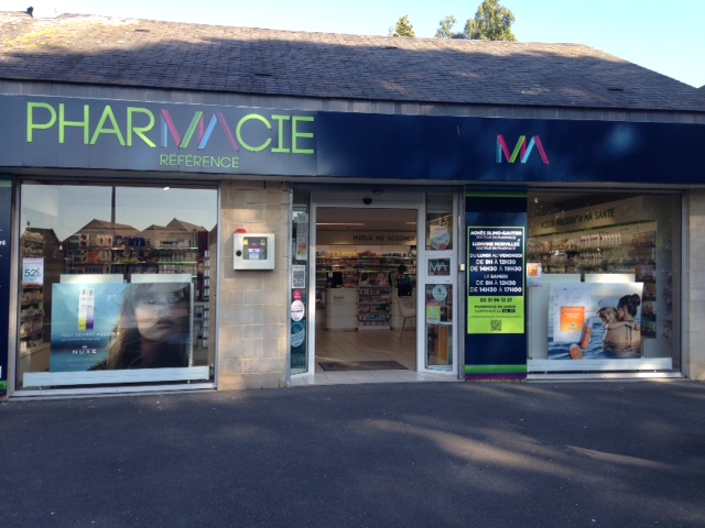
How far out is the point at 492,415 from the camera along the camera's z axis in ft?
21.9

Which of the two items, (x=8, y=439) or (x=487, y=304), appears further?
(x=487, y=304)

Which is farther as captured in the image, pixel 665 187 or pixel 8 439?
pixel 665 187

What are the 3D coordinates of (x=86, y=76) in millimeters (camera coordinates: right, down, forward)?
(-3252, -2296, 7641)

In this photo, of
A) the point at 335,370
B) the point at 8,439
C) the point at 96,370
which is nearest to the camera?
the point at 8,439

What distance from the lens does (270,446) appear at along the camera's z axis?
559cm

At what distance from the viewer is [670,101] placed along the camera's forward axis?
8867 millimetres

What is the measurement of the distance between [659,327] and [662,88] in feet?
12.2

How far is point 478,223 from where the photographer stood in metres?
8.44

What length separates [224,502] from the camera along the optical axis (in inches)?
170

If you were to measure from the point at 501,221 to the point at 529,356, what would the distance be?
1.96 meters

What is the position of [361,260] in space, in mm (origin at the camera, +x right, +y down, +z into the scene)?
(247, -102, 16469)

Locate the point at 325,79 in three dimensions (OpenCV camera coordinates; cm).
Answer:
(-38, -262, 889)

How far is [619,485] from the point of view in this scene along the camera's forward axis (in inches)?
184

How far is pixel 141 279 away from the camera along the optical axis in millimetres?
7949

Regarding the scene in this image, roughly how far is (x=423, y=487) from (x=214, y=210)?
4765 millimetres

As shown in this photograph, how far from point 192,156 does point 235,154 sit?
1.62 ft

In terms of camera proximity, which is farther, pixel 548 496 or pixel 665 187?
pixel 665 187

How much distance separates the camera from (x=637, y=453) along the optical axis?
5.42m

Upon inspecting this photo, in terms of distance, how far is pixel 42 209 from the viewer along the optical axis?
302 inches

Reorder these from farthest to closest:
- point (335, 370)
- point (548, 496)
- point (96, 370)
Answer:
point (335, 370), point (96, 370), point (548, 496)

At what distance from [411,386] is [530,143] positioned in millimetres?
3486

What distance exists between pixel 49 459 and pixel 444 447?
3.38 metres
